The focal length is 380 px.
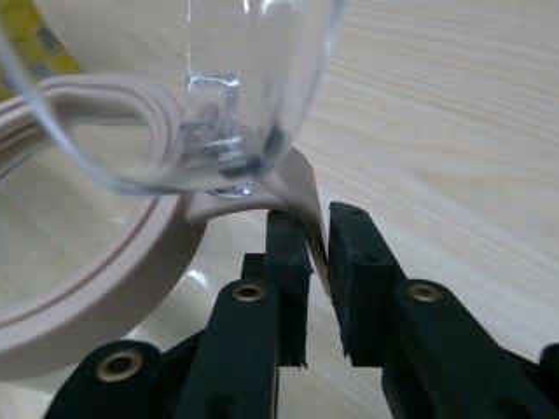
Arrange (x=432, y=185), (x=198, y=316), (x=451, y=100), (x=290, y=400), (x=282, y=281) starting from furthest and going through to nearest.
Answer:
1. (x=451, y=100)
2. (x=432, y=185)
3. (x=198, y=316)
4. (x=290, y=400)
5. (x=282, y=281)

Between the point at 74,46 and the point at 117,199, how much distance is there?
0.18 m

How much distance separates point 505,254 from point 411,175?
55 mm

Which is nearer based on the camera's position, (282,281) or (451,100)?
(282,281)

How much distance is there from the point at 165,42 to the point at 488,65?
226 mm

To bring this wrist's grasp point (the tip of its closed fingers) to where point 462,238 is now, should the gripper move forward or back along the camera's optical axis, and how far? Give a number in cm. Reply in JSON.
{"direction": "forward", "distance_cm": 5.5}

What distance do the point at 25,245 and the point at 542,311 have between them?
9.53 inches

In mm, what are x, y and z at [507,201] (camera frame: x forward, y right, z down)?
(174, 105, -4)

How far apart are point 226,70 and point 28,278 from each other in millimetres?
171

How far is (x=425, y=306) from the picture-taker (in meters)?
0.07

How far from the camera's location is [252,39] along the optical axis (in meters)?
0.27

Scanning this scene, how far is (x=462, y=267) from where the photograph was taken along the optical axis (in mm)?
159

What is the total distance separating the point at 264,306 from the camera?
0.07 metres

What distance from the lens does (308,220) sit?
9.5 cm

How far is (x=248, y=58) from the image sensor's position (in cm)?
26.0

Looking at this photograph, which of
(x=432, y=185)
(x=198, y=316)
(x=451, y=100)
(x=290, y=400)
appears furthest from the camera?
(x=451, y=100)

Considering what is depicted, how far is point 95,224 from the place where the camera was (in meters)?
0.20

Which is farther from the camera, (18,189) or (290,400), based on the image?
(18,189)

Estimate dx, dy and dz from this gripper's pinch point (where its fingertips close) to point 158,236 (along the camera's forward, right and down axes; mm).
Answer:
(-29, -36, -1)

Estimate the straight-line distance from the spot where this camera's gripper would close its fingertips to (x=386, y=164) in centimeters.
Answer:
9.9

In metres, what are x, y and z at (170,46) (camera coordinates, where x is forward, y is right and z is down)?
(0.287, -0.083, -0.124)

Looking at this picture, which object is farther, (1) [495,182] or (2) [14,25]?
(2) [14,25]

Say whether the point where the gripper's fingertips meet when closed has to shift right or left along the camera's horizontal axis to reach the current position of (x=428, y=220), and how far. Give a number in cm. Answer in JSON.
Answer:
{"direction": "right", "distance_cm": 6.0}

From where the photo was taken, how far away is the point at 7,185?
226 millimetres

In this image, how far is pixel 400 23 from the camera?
0.26 meters

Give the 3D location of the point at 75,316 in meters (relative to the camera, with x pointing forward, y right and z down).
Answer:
(0.080, -0.043, 0.023)

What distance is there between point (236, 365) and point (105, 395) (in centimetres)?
1.8
